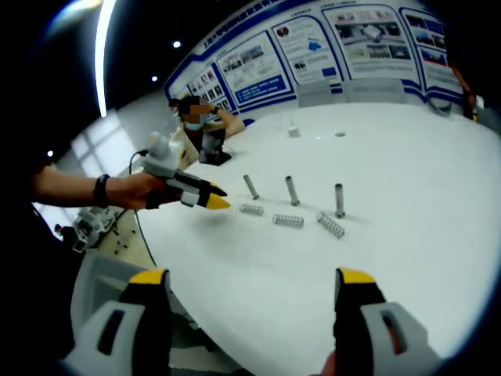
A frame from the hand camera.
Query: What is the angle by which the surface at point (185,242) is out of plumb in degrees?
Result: 90 deg.
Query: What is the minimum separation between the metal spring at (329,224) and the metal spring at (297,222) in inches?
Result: 1 inch.
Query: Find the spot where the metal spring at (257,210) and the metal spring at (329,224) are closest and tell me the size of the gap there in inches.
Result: 4 inches.
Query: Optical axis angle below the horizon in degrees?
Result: 30 deg.
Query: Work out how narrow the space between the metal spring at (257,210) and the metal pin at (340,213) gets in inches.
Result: 5 inches.
